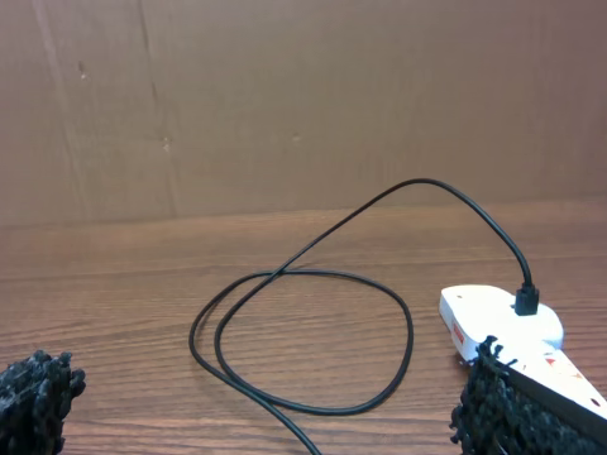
> Is the connector within a radius of 6.3 inches around the gripper fingertips? Answer yes or no.
no
